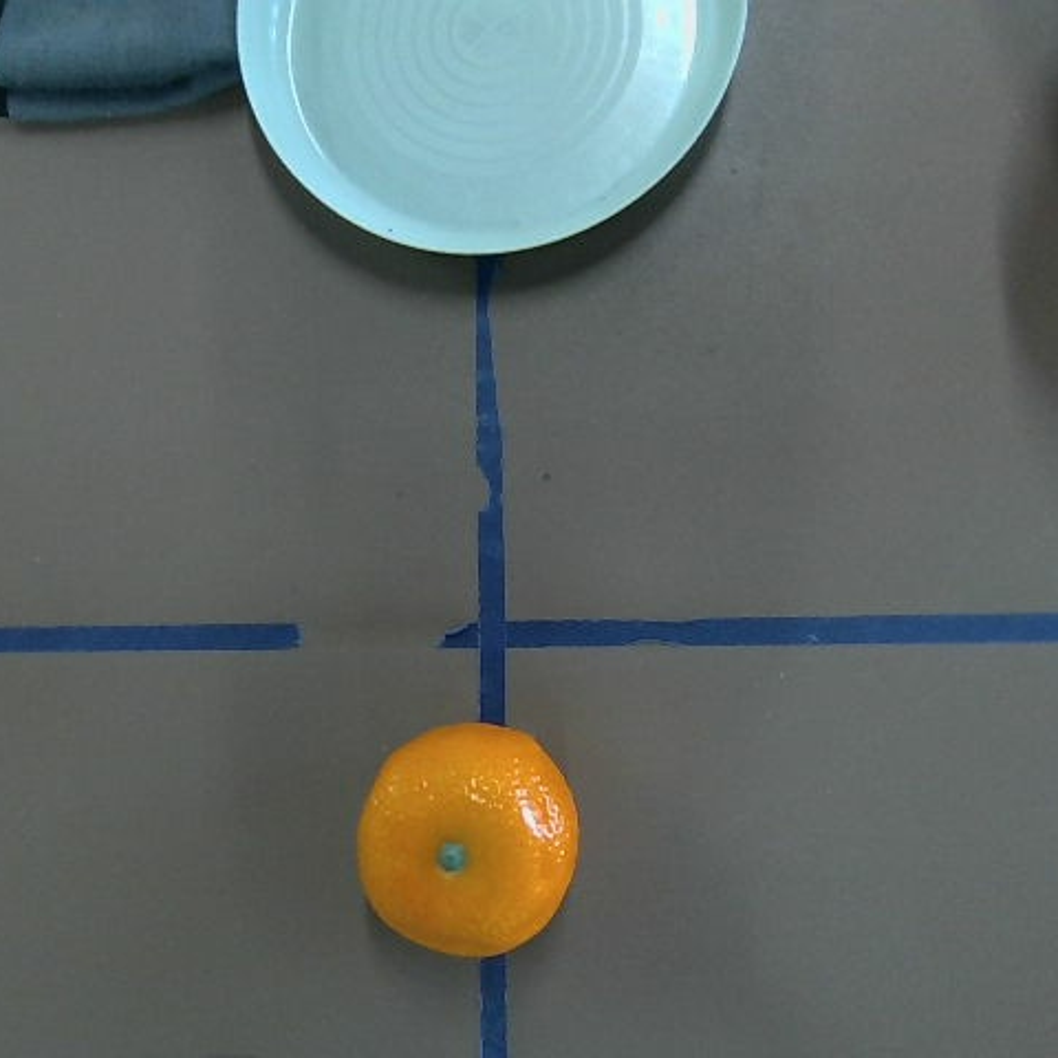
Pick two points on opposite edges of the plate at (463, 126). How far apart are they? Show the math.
True size ≈ 16.1 cm
Edges: (261, 126), (704, 126)
Size in pixels = 704 - 261 = 443 px
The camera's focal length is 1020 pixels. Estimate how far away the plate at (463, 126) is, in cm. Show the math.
Depth = focal length × true size / size in pixels = 1020 × 16.1 / 443 = 37.1 cm
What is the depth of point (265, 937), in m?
0.376
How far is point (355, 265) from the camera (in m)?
0.389
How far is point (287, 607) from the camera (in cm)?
38.4
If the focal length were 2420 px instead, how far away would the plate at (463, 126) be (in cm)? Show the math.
Depth = focal length × true size / size in pixels = 2420 × 16.1 / 443 = 88.0 cm
